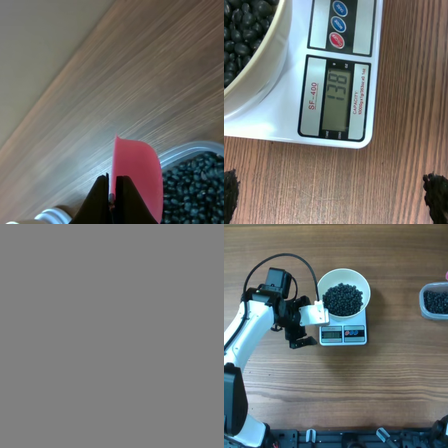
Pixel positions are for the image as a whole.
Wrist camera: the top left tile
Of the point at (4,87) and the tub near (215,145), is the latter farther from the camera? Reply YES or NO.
NO
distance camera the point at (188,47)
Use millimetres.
283 mm
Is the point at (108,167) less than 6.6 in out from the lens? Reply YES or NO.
NO
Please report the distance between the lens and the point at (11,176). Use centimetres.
59.3 cm
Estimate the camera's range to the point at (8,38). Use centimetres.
35.7 cm
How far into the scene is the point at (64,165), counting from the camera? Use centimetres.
44.3 cm
